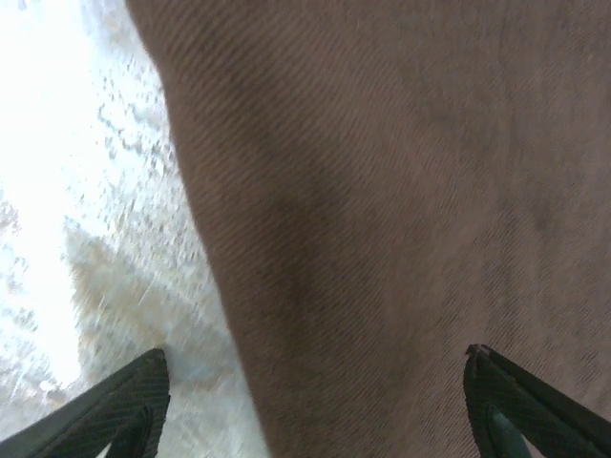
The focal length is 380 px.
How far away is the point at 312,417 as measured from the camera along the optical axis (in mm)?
114

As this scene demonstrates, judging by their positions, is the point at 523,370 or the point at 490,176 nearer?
the point at 523,370

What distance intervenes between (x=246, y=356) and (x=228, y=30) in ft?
0.272

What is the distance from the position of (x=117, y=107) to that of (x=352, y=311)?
0.262 ft

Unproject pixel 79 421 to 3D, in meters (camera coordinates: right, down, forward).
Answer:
(-0.037, 0.031, 0.060)

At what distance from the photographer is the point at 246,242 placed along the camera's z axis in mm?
97

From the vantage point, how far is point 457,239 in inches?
4.62

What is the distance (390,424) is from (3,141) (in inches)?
5.08

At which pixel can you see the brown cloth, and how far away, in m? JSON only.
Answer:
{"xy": [401, 210], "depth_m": 0.108}

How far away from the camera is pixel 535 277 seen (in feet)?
0.428

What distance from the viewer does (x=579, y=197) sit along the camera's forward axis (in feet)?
0.420

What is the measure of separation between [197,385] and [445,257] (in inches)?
3.25

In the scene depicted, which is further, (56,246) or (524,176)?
(524,176)

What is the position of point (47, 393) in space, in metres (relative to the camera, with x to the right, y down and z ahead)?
(-0.066, 0.041, 0.093)

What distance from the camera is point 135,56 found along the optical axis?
0.271ft

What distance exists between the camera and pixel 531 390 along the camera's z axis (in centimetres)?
6.8

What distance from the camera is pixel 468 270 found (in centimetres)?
12.1

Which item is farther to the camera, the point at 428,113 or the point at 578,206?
the point at 578,206
